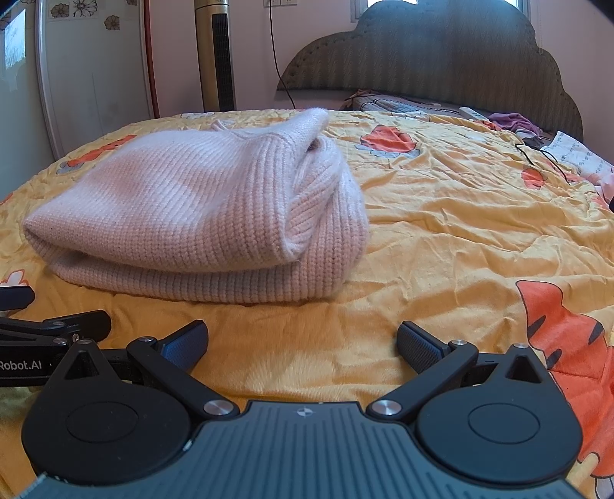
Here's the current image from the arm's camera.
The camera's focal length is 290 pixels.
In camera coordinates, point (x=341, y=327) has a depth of 0.145m.
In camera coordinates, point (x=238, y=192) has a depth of 0.137m.
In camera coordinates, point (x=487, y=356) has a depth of 0.080m.
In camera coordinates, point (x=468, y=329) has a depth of 0.135m.
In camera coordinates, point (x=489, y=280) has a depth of 0.155m.
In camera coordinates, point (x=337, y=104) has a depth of 1.312m.
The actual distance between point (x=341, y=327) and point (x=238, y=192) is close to 0.086m.
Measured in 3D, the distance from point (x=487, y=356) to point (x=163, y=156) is 0.222m.
